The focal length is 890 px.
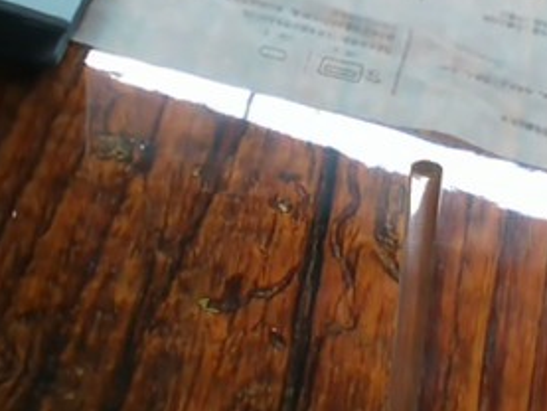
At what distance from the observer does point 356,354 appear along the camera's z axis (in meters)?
0.428

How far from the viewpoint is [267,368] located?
1.406 ft

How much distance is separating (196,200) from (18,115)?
10.6 cm

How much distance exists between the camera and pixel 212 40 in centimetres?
50.3

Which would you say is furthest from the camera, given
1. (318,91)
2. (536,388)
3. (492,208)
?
(318,91)

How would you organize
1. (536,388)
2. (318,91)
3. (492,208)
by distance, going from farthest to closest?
1. (318,91)
2. (492,208)
3. (536,388)

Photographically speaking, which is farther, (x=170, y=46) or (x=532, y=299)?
(x=170, y=46)

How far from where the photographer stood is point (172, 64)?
1.634 ft

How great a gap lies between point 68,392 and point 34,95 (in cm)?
16.0

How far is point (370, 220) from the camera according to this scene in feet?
1.494

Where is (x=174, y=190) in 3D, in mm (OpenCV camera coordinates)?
(-50, -8, 469)

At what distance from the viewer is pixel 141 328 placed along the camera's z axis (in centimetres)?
44.1

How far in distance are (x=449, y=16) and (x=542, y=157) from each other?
0.329 feet

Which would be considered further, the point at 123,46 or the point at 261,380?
the point at 123,46

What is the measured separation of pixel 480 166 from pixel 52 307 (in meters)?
0.225

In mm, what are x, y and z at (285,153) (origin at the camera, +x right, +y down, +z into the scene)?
(6, -28, 473)

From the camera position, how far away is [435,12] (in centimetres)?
50.3

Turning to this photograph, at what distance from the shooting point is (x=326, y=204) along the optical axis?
46.0 centimetres

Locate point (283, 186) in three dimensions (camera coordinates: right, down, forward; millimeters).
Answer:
(5, -10, 466)

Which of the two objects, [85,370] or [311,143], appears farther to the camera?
[311,143]

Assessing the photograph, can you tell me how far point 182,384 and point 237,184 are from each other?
10.4 centimetres

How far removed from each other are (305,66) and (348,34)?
0.032 m

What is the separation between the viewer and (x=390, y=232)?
45.2 cm
